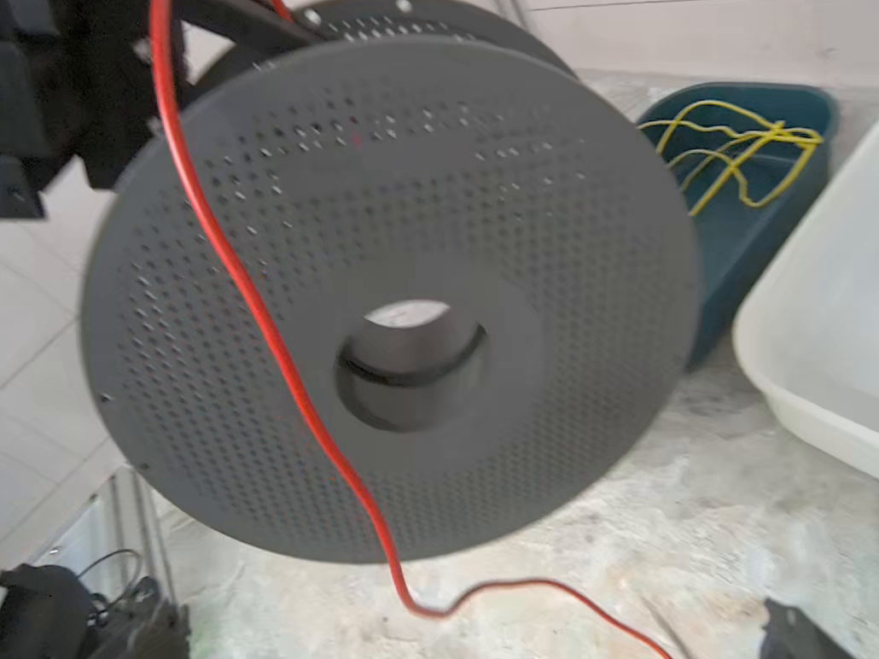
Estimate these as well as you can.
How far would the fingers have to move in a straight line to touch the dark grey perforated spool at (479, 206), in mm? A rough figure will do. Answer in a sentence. The Euclidean distance from the gripper fingertips to the dark grey perforated spool at (479, 206) is 102 mm.
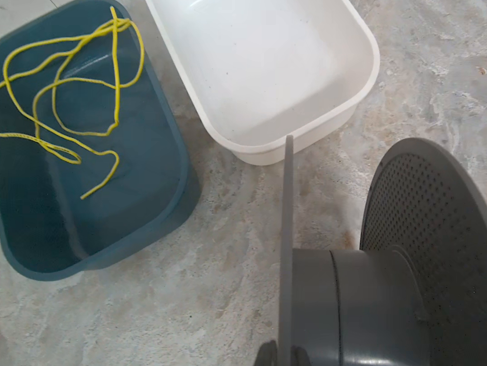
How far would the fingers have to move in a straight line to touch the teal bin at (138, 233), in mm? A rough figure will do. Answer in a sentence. The Euclidean distance from the gripper fingertips to the teal bin at (138, 233) is 178 mm.
